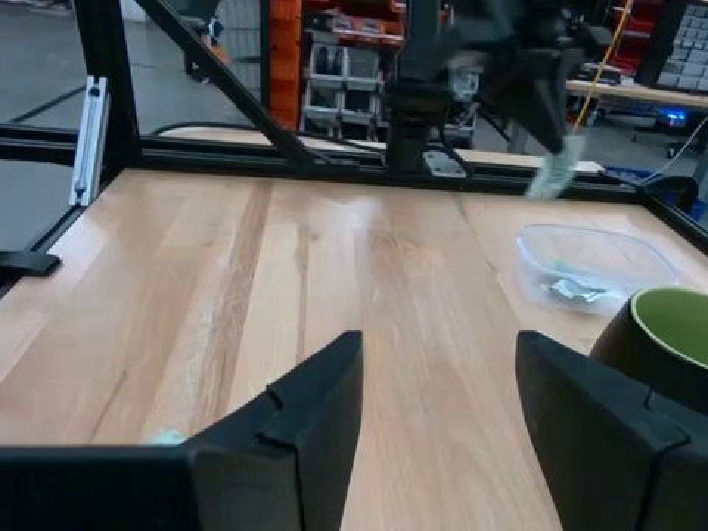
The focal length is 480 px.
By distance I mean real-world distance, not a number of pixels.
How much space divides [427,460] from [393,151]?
1.449 ft

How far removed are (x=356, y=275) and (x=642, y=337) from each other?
0.262 metres

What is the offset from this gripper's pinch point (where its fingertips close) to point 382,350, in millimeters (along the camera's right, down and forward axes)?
(4, 46, 260)

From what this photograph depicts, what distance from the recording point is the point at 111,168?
0.591m

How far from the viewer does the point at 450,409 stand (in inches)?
12.73

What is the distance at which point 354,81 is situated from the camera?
2081 millimetres

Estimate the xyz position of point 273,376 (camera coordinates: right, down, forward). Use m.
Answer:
(-0.055, 0.077, 0.338)

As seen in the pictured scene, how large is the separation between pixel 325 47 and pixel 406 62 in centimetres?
168.0

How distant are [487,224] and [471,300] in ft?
0.560

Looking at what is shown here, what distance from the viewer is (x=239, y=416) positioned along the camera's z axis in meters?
0.068

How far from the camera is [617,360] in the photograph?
25.6 centimetres

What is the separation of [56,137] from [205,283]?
36.0 centimetres

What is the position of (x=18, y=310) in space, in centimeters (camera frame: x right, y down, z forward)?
(-24.9, 3.4, 37.4)

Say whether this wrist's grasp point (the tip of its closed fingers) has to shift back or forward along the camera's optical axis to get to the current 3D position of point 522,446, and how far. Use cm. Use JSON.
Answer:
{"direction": "forward", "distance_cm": 19.3}

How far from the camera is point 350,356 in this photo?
90 mm

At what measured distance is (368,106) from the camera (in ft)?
7.094

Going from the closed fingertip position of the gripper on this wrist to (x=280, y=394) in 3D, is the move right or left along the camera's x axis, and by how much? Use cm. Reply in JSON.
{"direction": "left", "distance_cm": 3.0}

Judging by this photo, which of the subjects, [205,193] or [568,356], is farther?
[205,193]

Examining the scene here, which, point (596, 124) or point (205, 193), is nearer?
point (205, 193)

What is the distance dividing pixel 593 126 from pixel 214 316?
14.405 ft

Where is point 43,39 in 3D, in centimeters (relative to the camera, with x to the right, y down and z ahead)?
(-256.0, -187.4, 414.8)

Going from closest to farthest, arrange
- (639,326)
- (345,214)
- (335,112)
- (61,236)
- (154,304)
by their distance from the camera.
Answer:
(639,326) → (154,304) → (61,236) → (345,214) → (335,112)

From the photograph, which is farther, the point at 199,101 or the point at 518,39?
the point at 199,101

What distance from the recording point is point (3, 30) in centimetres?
421.6

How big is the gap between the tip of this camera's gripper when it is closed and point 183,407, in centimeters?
24.7

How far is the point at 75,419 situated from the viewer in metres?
0.296

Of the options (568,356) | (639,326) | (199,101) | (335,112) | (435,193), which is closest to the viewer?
(568,356)
